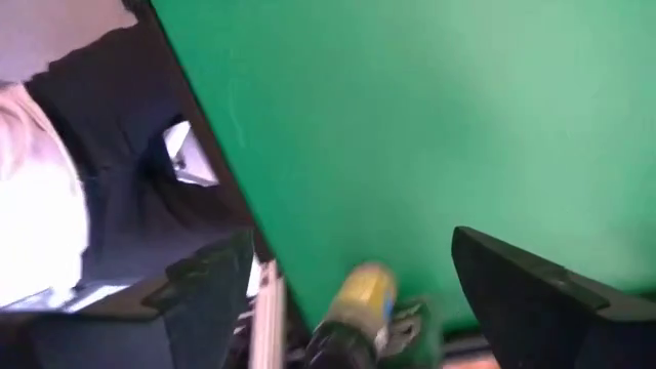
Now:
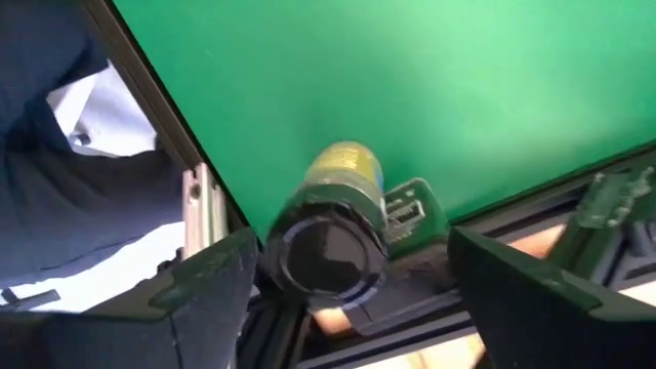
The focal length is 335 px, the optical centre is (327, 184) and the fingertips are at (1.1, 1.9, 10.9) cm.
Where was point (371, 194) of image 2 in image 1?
[375, 327]
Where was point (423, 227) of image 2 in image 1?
[412, 348]
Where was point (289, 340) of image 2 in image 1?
out of view
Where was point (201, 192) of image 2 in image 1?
[269, 283]
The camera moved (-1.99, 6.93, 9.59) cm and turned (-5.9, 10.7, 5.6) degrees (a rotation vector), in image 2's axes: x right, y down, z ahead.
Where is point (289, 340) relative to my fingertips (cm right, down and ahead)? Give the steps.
Match in image 1: out of view, so can't triangulate
Estimated depth: about 21.0 cm
Right of the camera = (x - centre x) * depth / focal length = (289 - 327) * 21.0 / 335 = -2.4 cm
Down from the camera = (y - centre y) * depth / focal length = (340 - 184) * 21.0 / 335 = 9.8 cm
From the fingertips = (right, down, depth) - fingertips = (-2.4, 9.8, 21.0) - (1.1, 1.9, 10.9) = (-3.5, 7.9, 10.1) cm
Would the fingertips close on that exact spot? no
